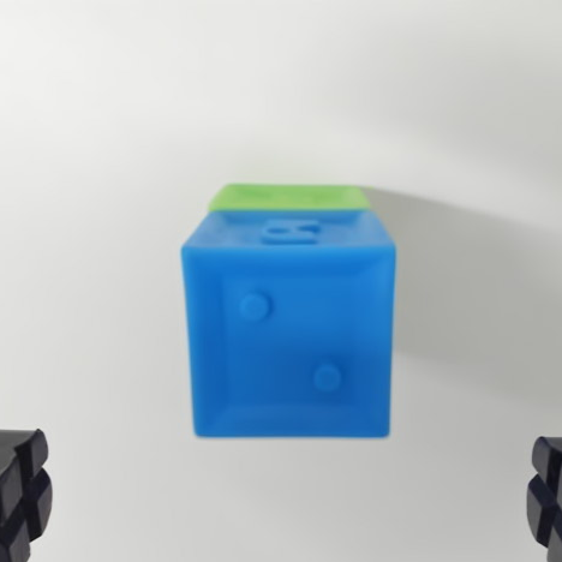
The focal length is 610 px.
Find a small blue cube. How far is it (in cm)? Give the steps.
Pixel: (291, 287)
Edge pixels: (189, 323), (392, 323)
Size in the image = 392 - 189 = 203 px
Physical size ≈ 5.1 cm
Distance from the camera = focal length * physical size / size in the image = 610 * 5.1 / 203 = 15.3 cm
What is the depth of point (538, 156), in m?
0.239
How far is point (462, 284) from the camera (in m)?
0.253
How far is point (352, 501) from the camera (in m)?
0.284
